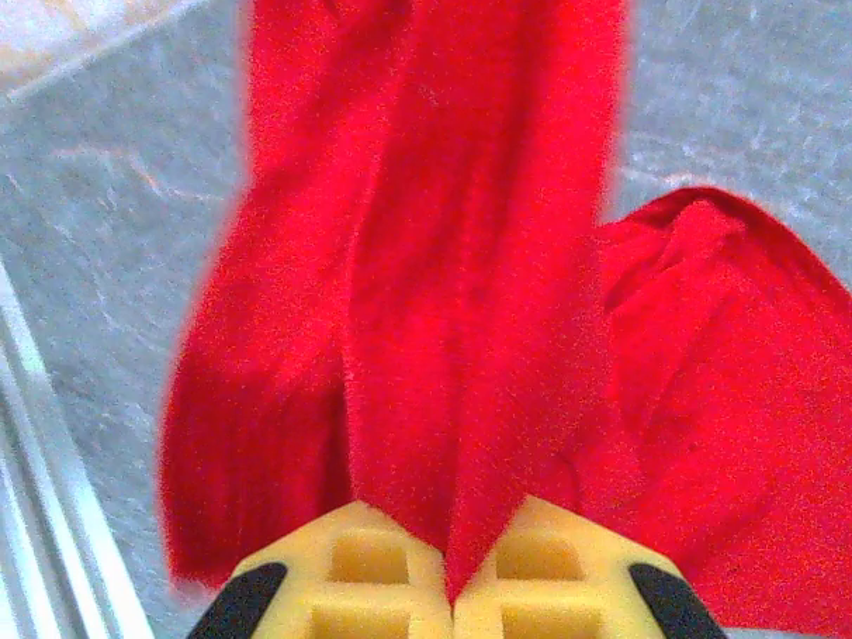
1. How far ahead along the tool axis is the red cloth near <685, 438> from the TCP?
15.2 centimeters
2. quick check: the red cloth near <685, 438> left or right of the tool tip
right
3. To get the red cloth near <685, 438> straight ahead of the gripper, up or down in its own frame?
down
